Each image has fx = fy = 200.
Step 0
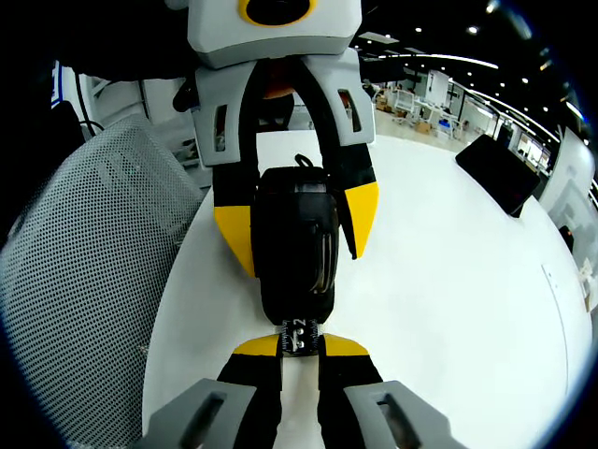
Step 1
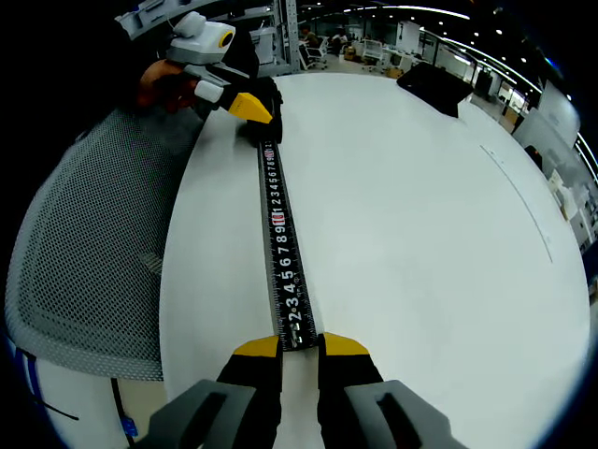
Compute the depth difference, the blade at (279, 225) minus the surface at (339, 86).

-8.4 inches

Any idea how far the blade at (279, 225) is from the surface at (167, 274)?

4.4 inches

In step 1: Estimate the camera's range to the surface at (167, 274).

5.8 inches

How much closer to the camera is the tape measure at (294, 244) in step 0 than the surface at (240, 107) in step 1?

3.5 inches

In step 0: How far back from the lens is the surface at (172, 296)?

5.6 inches

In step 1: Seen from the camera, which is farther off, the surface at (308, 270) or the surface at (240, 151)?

the surface at (240, 151)

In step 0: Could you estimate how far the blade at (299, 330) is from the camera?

4.5 inches

